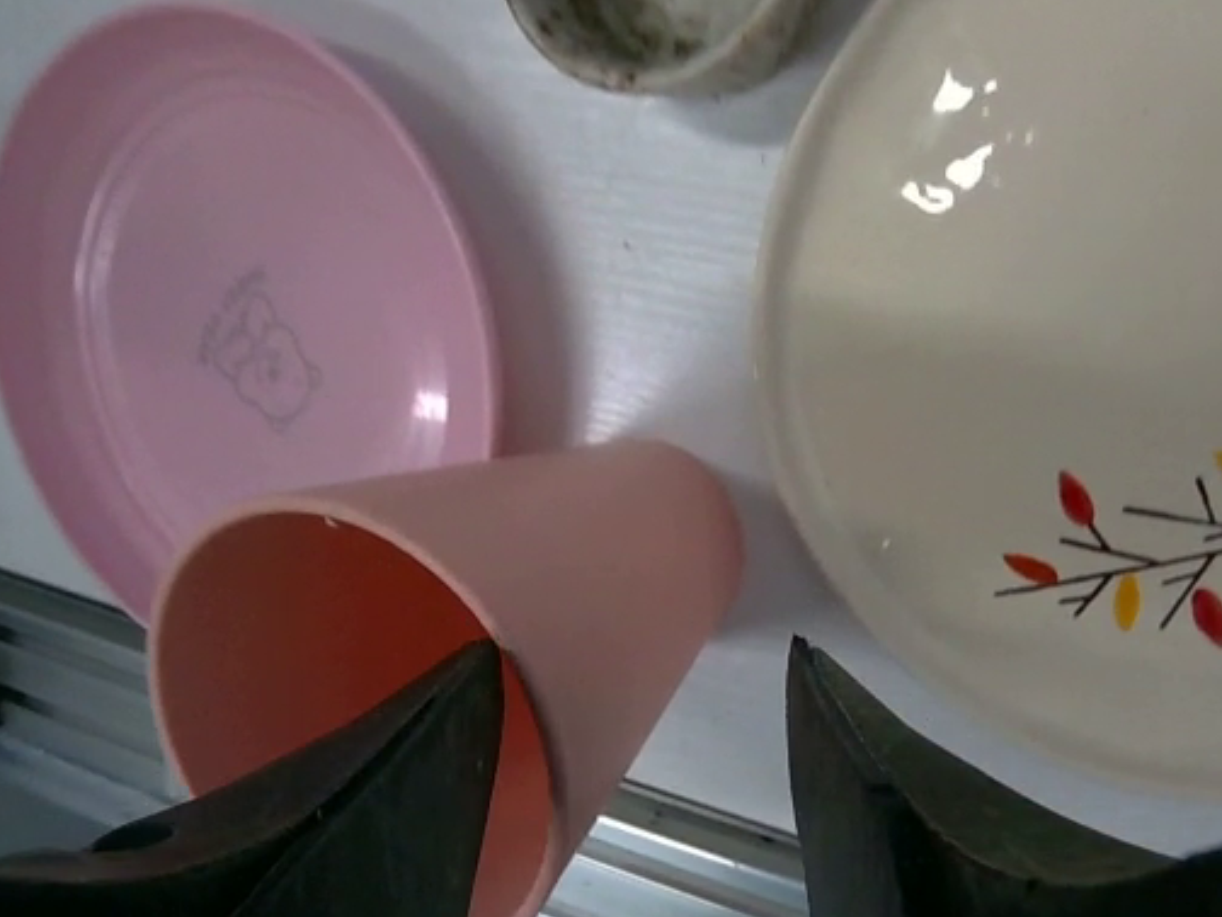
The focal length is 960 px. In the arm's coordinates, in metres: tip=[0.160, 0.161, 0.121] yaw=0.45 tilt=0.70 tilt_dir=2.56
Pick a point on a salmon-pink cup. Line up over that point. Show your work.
Salmon-pink cup: pixel (592, 559)
Going straight down, the gripper lands at: (826, 509)
Error right in the picture ~ -0.022 m
Error up in the picture ~ 0.008 m, after correcting for the viewing angle (in raw pixels, the point is below the landing spot)
Picture right, in the arm's axes = (cos(yaw), sin(yaw)) = (cos(0.45), sin(0.45)) = (0.900, 0.435)
Picture up, in the arm's axes = (-sin(yaw), cos(yaw)) = (-0.435, 0.900)
Move = error right * picture right + error up * picture up = -0.022 * (0.900, 0.435) + 0.008 * (-0.435, 0.900) = (-0.023, -0.002) m
Goal = tip + move = (0.160, 0.161) + (-0.023, -0.002) = (0.137, 0.159) m
Distance to move = sqrt((-0.023)**2 + (-0.002)**2) = 0.023 m
Lined up already (within 0.02 m)? 0.023 >= 0.02, so no
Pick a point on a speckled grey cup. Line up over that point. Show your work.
Speckled grey cup: pixel (684, 32)
Going straight down, the gripper lands at: (826, 509)
Error right in the picture ~ -0.038 m
Error up in the picture ~ 0.114 m
Picture right, in the arm's axes = (cos(yaw), sin(yaw)) = (cos(0.45), sin(0.45)) = (0.900, 0.435)
Picture up, in the arm's axes = (-sin(yaw), cos(yaw)) = (-0.435, 0.900)
Move = error right * picture right + error up * picture up = -0.038 * (0.900, 0.435) + 0.114 * (-0.435, 0.900) = (-0.084, 0.086) m
Goal = tip + move = (0.160, 0.161) + (-0.084, 0.086) = (0.076, 0.247) m
Distance to move = sqrt((-0.084)**2 + 0.086**2) = 0.120 m
Lined up already (within 0.02 m)? 0.120 >= 0.02, so no
